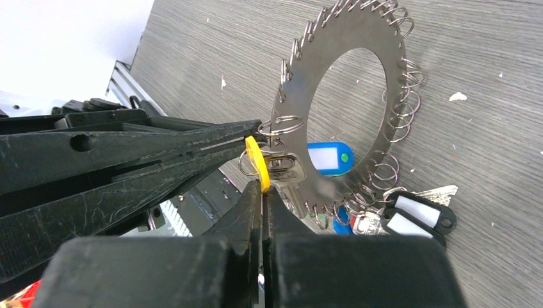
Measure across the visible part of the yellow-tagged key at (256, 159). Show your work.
Real span ~ 2.8 cm
Endpoints: (248, 137), (268, 189)
Apparent span = sqrt((268 - 248)**2 + (189 - 137)**2) = 56 px
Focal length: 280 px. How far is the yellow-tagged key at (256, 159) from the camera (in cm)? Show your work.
Depth = focal length * real span / apparent span = 280 * 2.8 / 56 = 14.0 cm
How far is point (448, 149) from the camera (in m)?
0.204
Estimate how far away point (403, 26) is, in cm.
23.4
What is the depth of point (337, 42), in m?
0.160
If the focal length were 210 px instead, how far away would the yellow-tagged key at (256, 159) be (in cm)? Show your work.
Depth = focal length * real span / apparent span = 210 * 2.8 / 56 = 10.5 cm
